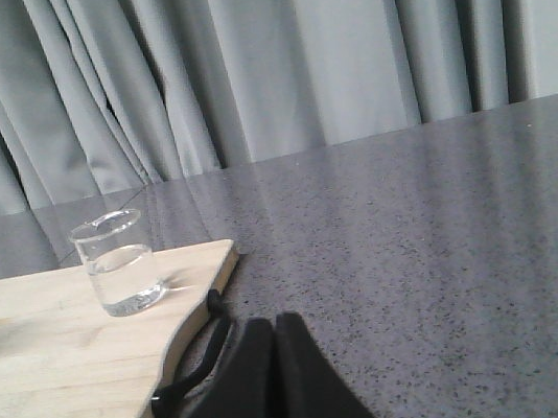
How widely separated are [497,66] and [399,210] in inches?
13.64

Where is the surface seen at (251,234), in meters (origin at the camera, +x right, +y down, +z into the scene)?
(-0.026, 0.024, 0.483)

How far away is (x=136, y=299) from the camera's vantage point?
345mm

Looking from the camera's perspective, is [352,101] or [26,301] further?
[352,101]

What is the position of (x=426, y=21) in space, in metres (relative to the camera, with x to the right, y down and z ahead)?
(0.190, -0.241, 0.666)

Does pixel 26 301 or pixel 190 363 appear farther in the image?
pixel 26 301

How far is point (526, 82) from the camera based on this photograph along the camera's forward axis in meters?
0.683

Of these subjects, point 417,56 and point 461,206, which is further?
point 417,56

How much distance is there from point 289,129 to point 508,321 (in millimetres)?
516

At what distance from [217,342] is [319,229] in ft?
0.578

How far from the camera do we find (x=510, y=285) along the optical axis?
0.977 feet

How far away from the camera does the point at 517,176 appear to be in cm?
45.1

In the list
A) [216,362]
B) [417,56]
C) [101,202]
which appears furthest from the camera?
[101,202]

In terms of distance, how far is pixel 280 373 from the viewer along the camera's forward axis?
0.293 ft

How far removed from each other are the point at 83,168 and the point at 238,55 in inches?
12.34

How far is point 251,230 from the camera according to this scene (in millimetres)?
492

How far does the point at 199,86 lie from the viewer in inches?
29.38

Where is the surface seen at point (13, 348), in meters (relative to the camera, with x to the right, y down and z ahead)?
(-0.178, 0.093, 0.344)

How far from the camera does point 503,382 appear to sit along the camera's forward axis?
0.753ft

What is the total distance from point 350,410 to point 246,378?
19 millimetres

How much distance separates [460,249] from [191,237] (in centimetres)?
26.8

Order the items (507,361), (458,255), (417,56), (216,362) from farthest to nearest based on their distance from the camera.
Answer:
(417,56) → (458,255) → (216,362) → (507,361)

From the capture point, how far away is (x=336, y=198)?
51.6cm
